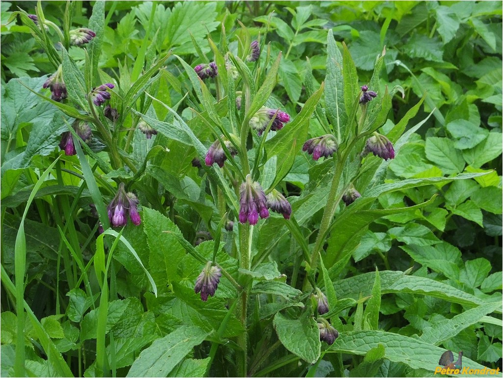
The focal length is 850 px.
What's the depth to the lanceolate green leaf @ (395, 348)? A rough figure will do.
27 in
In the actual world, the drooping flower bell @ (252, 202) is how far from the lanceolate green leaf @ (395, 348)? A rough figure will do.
7 in
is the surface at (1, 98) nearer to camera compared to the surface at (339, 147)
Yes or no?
no
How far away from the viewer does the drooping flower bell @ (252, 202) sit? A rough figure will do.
25 in
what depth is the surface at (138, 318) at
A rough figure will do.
29 in
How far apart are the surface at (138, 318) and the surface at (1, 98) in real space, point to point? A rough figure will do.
11 in
